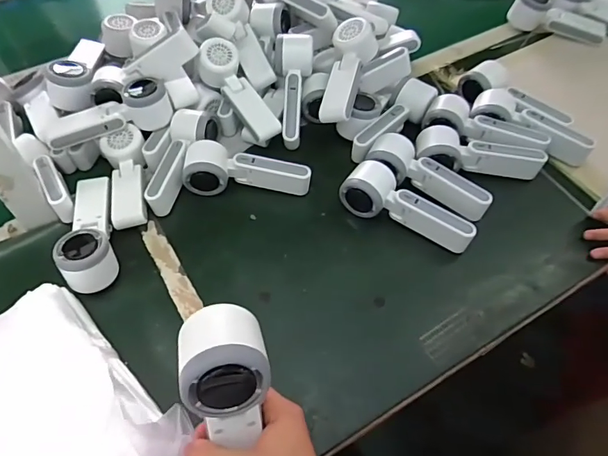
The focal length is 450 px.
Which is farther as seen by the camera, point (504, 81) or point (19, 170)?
point (504, 81)

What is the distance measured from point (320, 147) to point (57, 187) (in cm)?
36.3

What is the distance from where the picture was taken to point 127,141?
1.980ft

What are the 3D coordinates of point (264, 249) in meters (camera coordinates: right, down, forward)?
(-0.051, 0.027, 0.565)

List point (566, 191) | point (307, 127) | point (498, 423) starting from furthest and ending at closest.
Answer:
point (498, 423)
point (307, 127)
point (566, 191)

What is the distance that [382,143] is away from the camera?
2.044 feet

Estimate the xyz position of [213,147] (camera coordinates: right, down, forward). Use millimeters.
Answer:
(-121, -107, 596)

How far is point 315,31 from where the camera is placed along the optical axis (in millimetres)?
711

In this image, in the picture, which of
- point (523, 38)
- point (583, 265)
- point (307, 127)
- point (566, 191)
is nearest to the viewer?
point (583, 265)

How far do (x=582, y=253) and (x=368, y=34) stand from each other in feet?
1.313

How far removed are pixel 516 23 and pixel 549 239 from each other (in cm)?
46.8

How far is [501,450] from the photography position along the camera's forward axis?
1.068 metres

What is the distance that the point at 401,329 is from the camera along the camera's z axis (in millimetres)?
508

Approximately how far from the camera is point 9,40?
3.237 feet

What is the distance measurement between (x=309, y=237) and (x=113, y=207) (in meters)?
0.249

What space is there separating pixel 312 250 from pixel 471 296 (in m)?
0.193

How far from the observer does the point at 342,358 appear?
485 millimetres

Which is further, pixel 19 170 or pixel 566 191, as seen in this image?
pixel 566 191

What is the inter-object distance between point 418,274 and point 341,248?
0.096 meters

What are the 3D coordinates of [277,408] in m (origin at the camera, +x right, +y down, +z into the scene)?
(-0.020, 0.137, 0.339)

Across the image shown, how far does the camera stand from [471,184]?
576 millimetres

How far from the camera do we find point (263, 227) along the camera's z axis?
1.913ft
